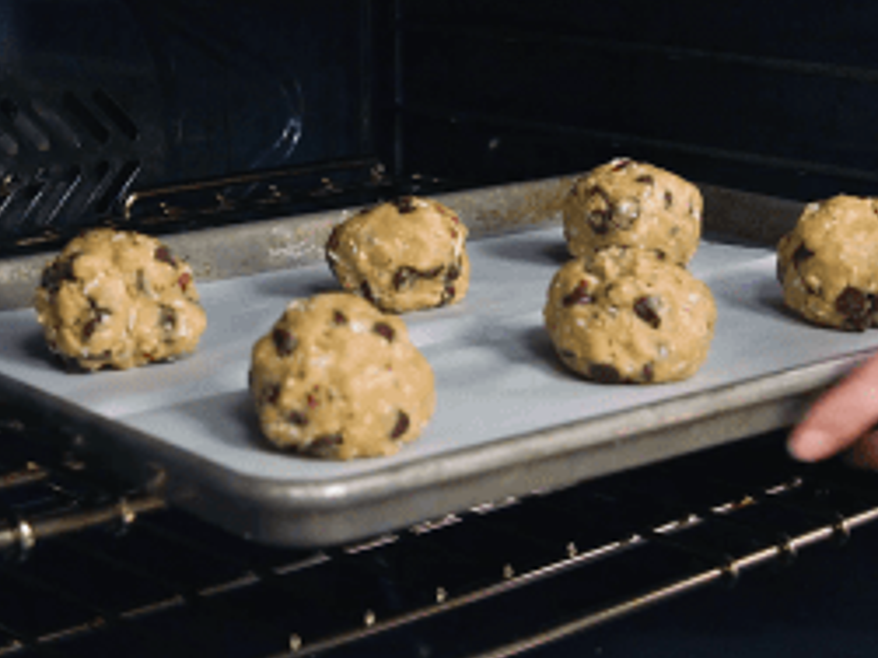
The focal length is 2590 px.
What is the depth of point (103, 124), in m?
1.218
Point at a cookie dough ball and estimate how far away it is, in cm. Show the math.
Pixel: (341, 379)
Endpoints: (253, 355), (432, 407)
Size in the image = sqrt((432 - 253)**2 + (407 - 355)**2) = 186 px
Real size ~ 6.5 cm
Depth = focal length * real size / size in the image = 2590 * 6.5 / 186 = 90.5 cm
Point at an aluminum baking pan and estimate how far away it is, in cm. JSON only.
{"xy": [470, 369], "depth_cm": 103.0}
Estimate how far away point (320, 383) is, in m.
0.897
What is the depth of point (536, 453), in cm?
89.5
